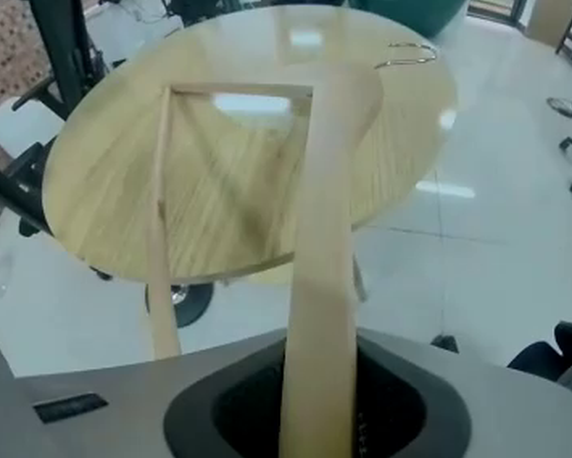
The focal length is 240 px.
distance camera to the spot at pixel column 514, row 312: 835 mm
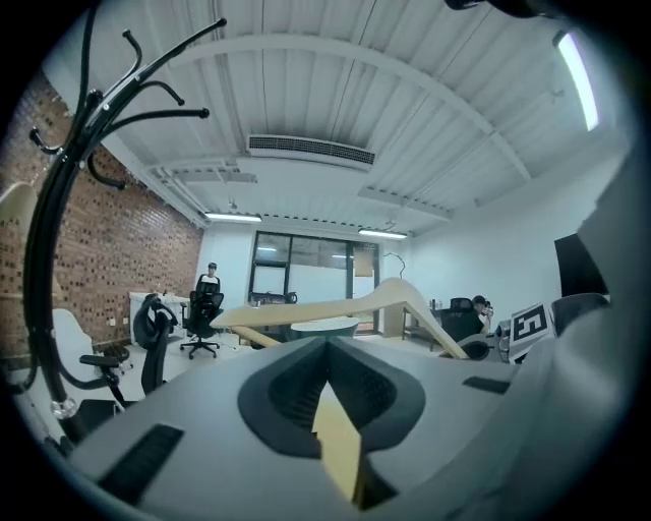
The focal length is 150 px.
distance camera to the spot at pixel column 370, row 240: 5256 mm
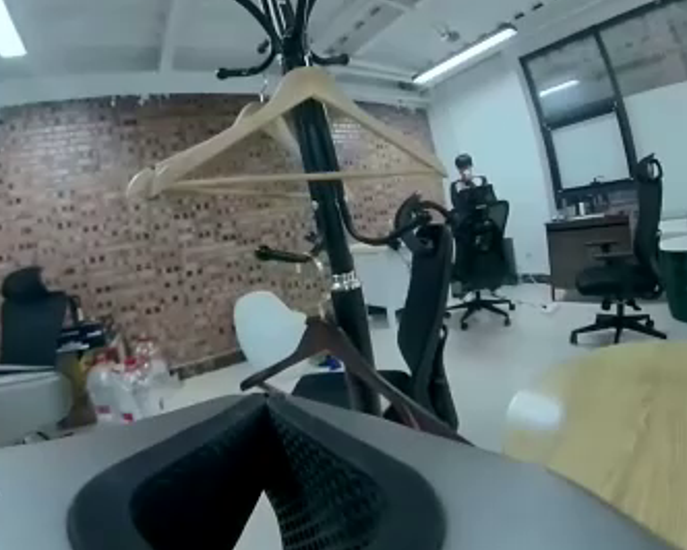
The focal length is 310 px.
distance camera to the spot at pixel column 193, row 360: 2626 mm
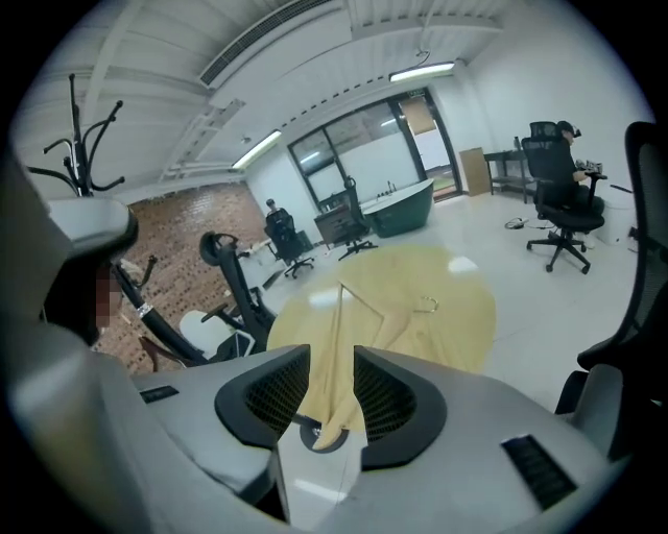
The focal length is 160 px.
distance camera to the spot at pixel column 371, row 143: 3531 mm
